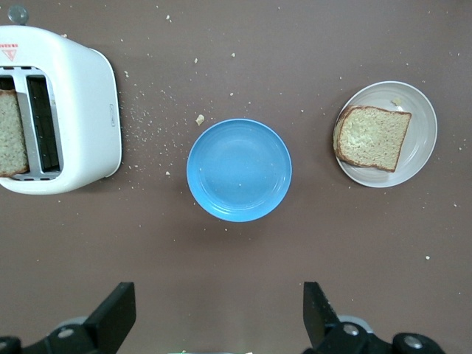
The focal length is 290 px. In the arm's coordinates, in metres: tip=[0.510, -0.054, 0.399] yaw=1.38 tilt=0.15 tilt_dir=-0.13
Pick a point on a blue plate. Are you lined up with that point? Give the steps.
Blue plate: at (238, 164)
Spot straight below the gripper: (230, 163)
Error right in the image: about 0.015 m
Error up in the image: about -0.003 m
Image right, in the arm's axes = (cos(yaw), sin(yaw)) = (cos(1.38), sin(1.38)) = (0.190, 0.982)
Image up, in the arm's axes = (-sin(yaw), cos(yaw)) = (-0.982, 0.190)
Move = error right * image right + error up * image up = 0.015 * (0.190, 0.982) + (-0.003) * (-0.982, 0.190) = (0.006, 0.014) m
Goal = tip + move = (0.510, -0.054) + (0.006, 0.014) = (0.516, -0.040) m
Distance to move = sqrt(0.006^2 + 0.014^2) = 0.015 m
Lined up (within 0.02 m)? 0.015 < 0.02, so yes
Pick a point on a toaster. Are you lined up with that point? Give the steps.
Toaster: at (61, 79)
Spot straight below the gripper: (230, 163)
Error right in the image: about -0.214 m
Error up in the image: about 0.143 m
Image right, in the arm's axes = (cos(yaw), sin(yaw)) = (cos(1.38), sin(1.38)) = (0.190, 0.982)
Image up, in the arm's axes = (-sin(yaw), cos(yaw)) = (-0.982, 0.190)
Move = error right * image right + error up * image up = -0.214 * (0.190, 0.982) + 0.143 * (-0.982, 0.190) = (-0.181, -0.183) m
Goal = tip + move = (0.510, -0.054) + (-0.181, -0.183) = (0.329, -0.237) m
Distance to move = sqrt((-0.181)^2 + (-0.183)^2) = 0.257 m
Lined up (within 0.02 m)? 0.257 >= 0.02, so no
